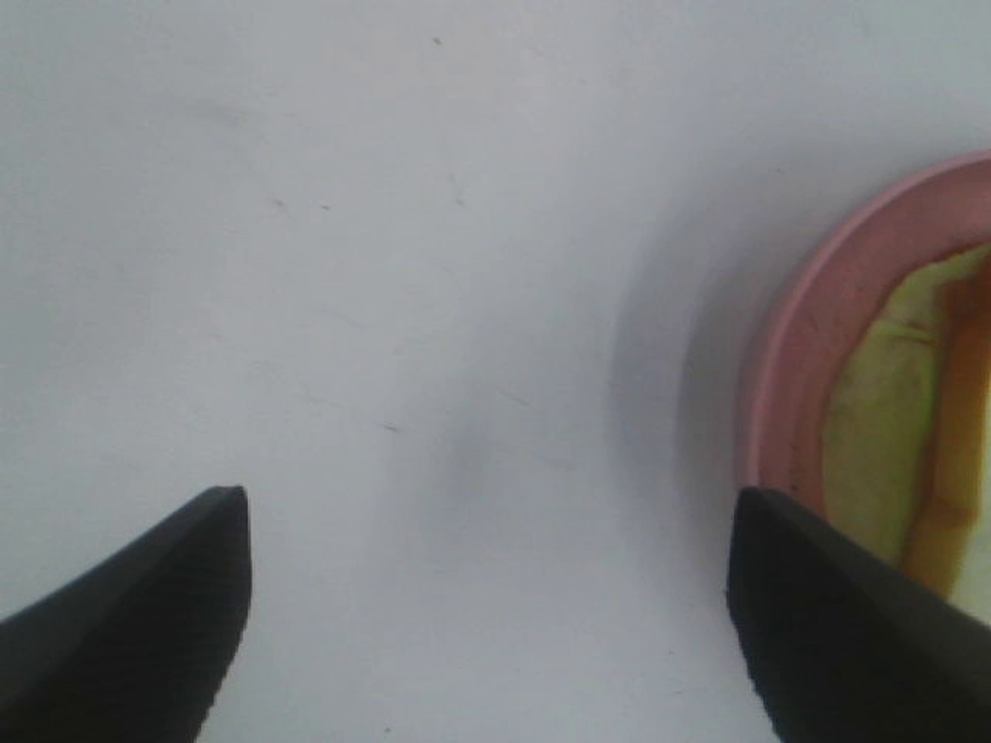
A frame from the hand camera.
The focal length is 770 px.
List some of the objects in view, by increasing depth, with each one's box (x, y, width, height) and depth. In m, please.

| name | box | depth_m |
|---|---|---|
| orange object | [901, 263, 90, 333] | 0.233 |
| pink bowl | [737, 150, 254, 364] | 0.267 |

